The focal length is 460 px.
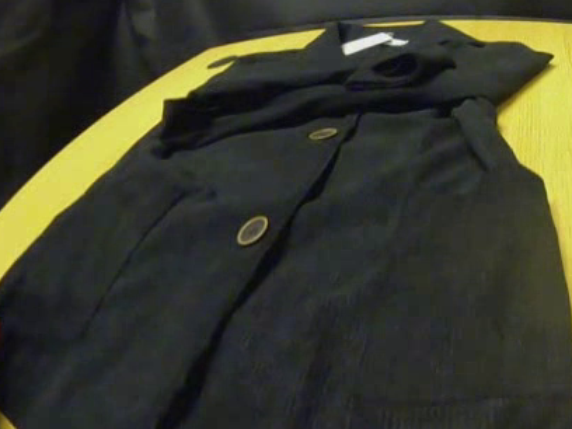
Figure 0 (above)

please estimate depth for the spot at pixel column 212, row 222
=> approx. 0.28 m
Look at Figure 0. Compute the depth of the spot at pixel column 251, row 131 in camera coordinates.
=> approx. 0.39 m
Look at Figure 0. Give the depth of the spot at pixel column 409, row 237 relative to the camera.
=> approx. 0.23 m
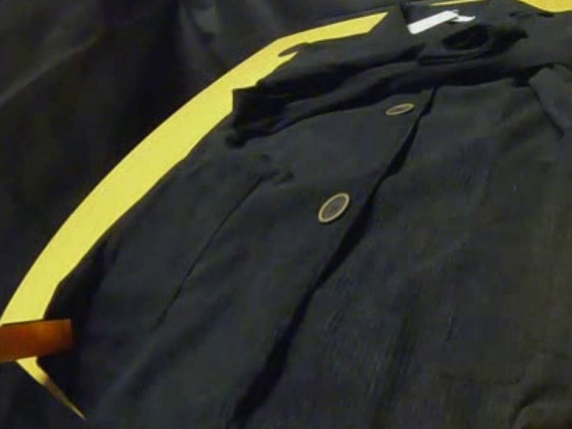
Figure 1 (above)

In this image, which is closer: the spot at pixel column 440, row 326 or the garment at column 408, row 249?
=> the spot at pixel column 440, row 326
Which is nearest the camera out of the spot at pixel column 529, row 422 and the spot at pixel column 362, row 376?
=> the spot at pixel column 529, row 422
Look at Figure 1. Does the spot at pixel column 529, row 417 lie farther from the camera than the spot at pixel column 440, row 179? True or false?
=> false
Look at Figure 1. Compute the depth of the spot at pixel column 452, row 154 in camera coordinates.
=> approx. 0.25 m
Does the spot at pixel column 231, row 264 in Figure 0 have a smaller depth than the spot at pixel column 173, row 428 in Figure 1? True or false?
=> false
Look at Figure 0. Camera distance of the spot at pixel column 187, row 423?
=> approx. 0.18 m
